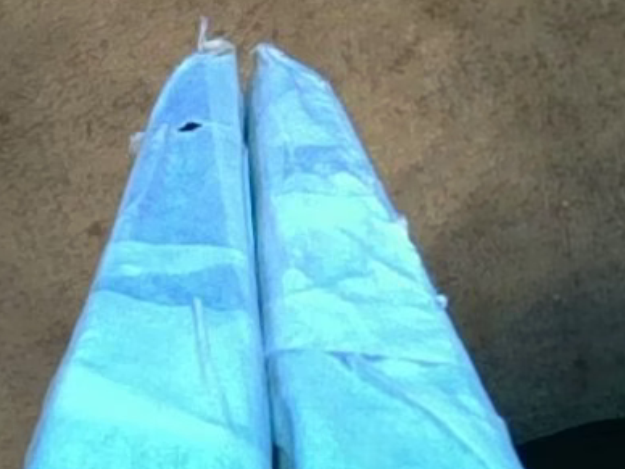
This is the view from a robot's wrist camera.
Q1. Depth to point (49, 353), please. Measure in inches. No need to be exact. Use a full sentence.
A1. Looking through the camera, point (49, 353) is about 21 in away.

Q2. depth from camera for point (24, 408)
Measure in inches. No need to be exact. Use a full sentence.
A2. In camera coordinates, point (24, 408) has a depth of 21 in.

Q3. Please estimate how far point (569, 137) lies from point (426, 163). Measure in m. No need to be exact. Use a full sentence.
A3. Measured point to point, point (569, 137) and point (426, 163) are 0.07 m apart.

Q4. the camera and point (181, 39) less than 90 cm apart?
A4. yep

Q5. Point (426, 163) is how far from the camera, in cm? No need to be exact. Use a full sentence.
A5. The depth of point (426, 163) is 51 cm.

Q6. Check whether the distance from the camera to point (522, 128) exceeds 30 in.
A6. nope

